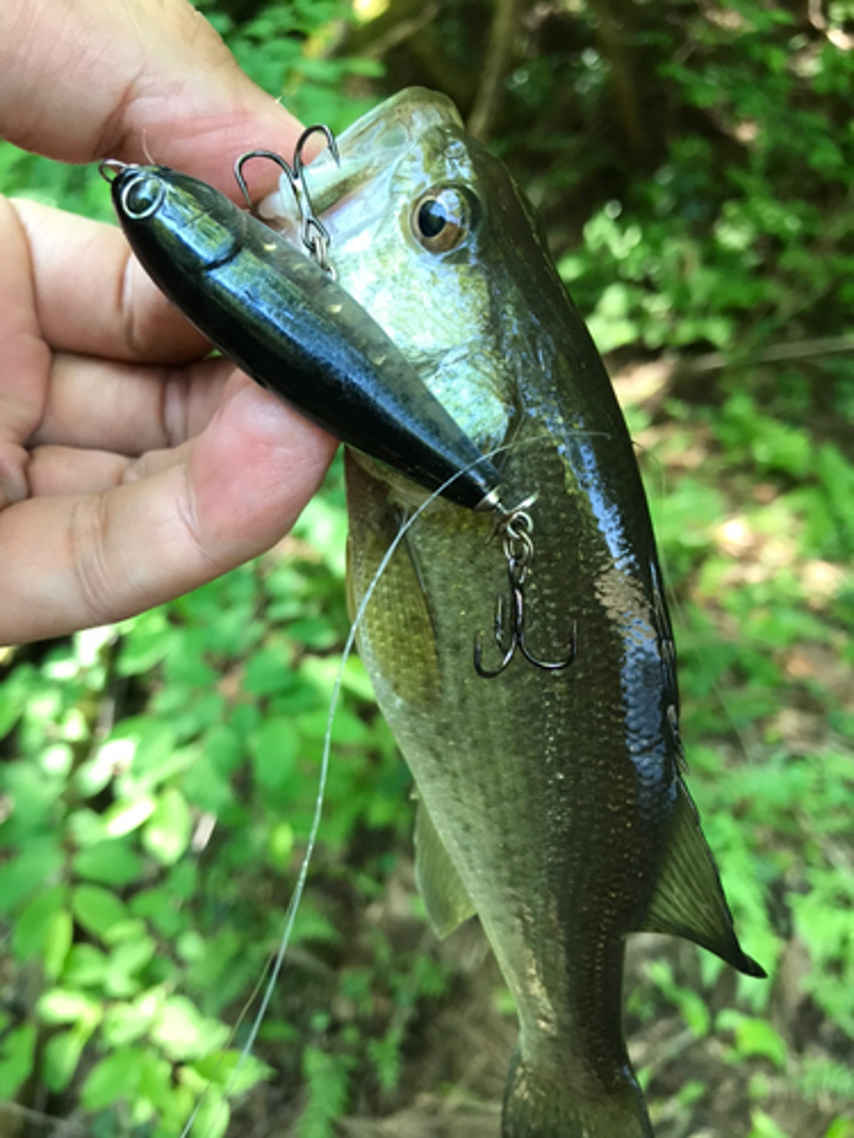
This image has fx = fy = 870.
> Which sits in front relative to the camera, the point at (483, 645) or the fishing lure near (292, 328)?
the fishing lure near (292, 328)
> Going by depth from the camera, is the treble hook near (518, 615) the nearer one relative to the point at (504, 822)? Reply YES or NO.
YES
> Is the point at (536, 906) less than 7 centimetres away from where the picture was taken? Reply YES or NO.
NO
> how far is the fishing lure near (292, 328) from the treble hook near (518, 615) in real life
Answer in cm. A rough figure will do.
6 centimetres
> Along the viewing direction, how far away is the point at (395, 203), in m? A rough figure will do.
0.15 metres
